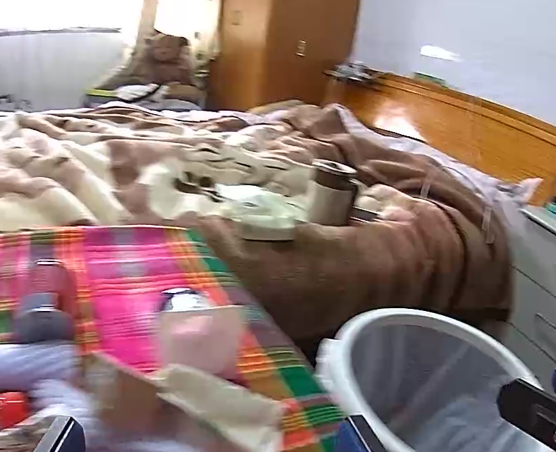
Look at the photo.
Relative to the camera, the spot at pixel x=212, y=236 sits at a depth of 2.3 ft.
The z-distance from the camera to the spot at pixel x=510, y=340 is 3.3 ft.
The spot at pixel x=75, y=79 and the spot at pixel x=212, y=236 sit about 7.4 ft from each other.
